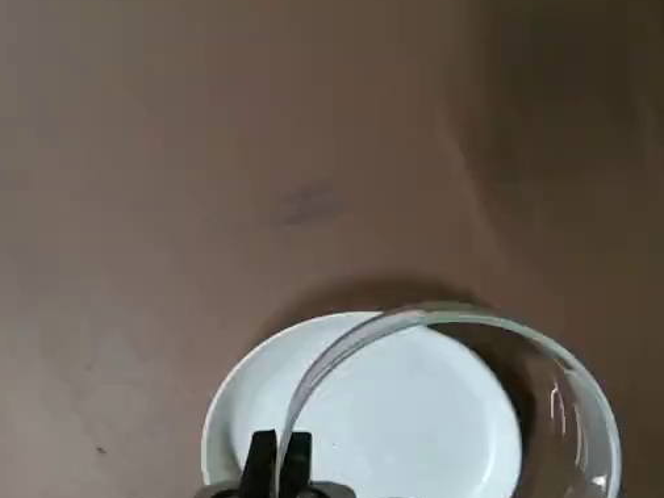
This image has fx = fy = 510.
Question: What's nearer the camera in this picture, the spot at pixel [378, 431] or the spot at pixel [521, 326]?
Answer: In this photo, of the spot at pixel [378, 431] and the spot at pixel [521, 326], the one closer to the camera is the spot at pixel [521, 326].

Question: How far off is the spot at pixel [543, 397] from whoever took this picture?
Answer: The range from the camera to the spot at pixel [543, 397] is 11.6 inches.

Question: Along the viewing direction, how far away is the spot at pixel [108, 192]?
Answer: The picture puts the spot at pixel [108, 192] at a depth of 10.8 inches.

